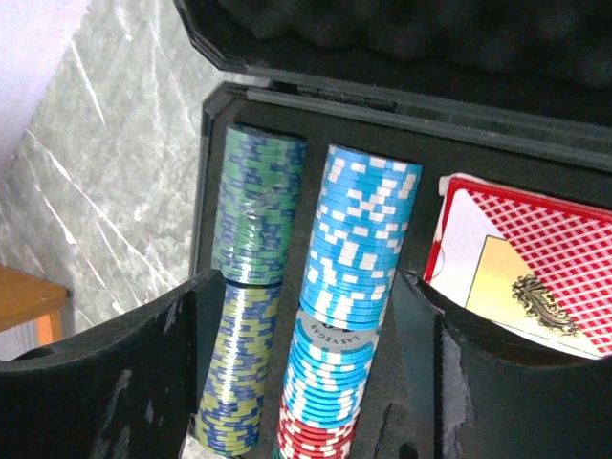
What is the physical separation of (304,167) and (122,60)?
18.5 cm

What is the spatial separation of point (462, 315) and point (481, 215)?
5.9cm

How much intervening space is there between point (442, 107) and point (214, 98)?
0.107 m

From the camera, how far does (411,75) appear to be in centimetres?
15.4

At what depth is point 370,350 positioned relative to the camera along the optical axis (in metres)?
0.179

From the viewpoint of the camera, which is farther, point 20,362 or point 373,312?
point 373,312

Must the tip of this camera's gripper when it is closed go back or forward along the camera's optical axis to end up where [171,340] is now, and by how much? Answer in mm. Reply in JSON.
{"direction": "back", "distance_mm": 47}

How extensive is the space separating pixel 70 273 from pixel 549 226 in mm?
367

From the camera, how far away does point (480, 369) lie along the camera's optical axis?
0.067 metres

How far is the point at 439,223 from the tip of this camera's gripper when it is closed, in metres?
0.053

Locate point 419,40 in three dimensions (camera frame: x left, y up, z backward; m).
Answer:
(-0.042, 0.070, -0.150)

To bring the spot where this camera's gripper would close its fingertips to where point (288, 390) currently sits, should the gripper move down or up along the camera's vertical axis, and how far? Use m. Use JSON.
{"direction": "down", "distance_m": 0.058}

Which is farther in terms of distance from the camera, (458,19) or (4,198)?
(4,198)

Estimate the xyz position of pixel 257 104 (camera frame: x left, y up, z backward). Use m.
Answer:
(0.022, 0.057, -0.190)

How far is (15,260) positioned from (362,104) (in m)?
0.385

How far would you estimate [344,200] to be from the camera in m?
0.160

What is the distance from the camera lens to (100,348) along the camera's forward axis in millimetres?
81

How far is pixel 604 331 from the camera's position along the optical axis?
13.4 centimetres

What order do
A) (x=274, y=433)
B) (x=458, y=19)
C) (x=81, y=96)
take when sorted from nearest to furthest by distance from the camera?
(x=458, y=19) → (x=274, y=433) → (x=81, y=96)

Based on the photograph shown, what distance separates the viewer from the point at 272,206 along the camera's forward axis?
182 mm

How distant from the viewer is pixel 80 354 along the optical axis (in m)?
0.078

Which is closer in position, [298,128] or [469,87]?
[469,87]

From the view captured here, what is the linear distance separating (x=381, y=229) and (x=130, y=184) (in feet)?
0.720

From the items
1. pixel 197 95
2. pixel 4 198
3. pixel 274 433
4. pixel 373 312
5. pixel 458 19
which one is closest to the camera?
pixel 458 19

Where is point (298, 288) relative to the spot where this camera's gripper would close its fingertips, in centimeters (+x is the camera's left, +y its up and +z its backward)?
(0.4, -1.0, -4.7)

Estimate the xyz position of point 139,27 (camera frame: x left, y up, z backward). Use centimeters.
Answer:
(10.9, 13.3, -27.5)

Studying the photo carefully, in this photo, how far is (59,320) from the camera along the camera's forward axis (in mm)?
363
